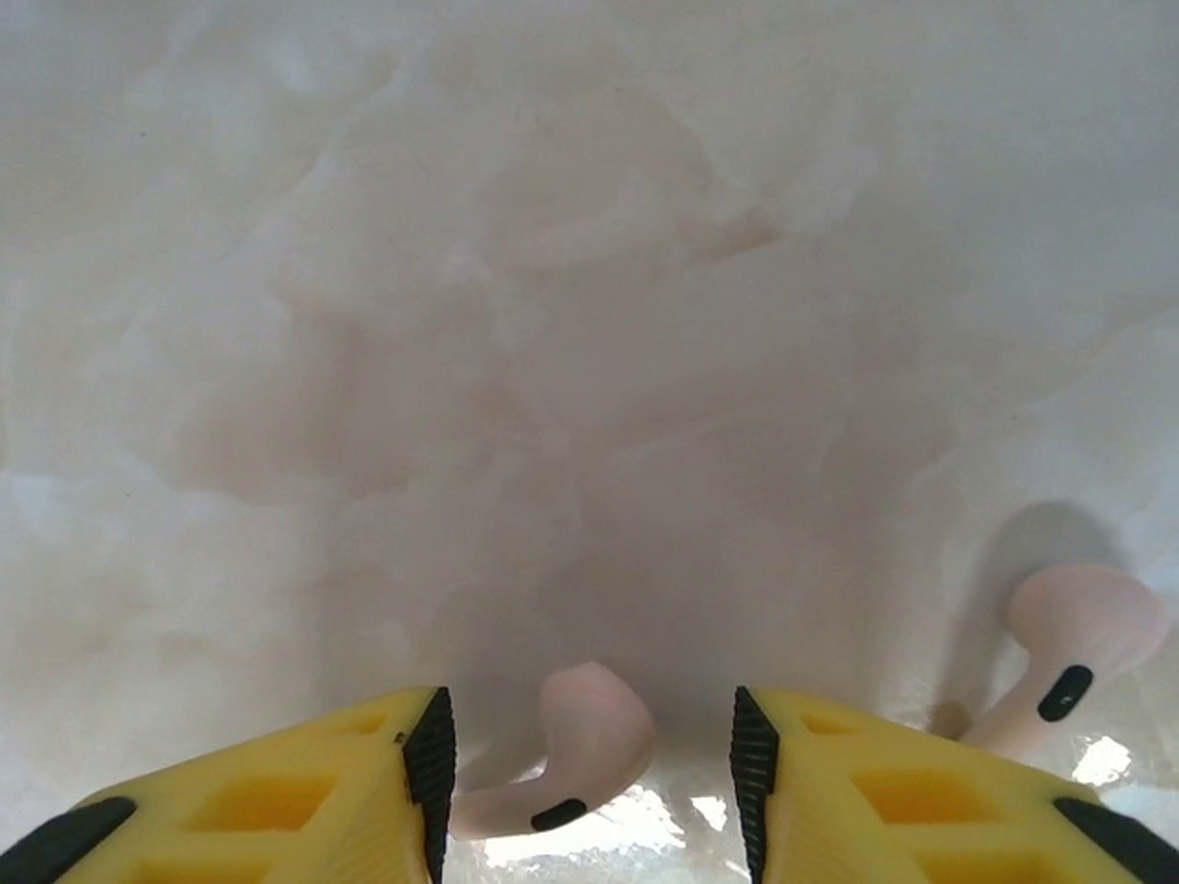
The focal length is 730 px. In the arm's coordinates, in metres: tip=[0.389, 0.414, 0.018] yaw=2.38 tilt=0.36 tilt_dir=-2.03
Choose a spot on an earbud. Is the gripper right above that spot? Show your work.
Earbud: at (599, 728)
Where the gripper would land: (594, 723)
Offset right in the image ≈ 0.001 m
Offset up in the image ≈ 0.001 m
Image right, in the arm's axes = (cos(yaw), sin(yaw)) = (cos(2.38), sin(2.38)) = (-0.724, 0.690)
Image up, in the arm's axes = (-sin(yaw), cos(yaw)) = (-0.690, -0.724)
Move = offset right × image right + offset up × image up = 0.001 × (-0.724, 0.690) + 0.001 × (-0.690, -0.724) = (-0.001, 0.000) m
Target = tip + move = (0.389, 0.414) + (-0.001, 0.000) = (0.388, 0.414) m
Length of the move = √((-0.001)² + 0.000²) = 0.001 m
Lined up (within 0.02 m)? 0.001 < 0.02, so yes
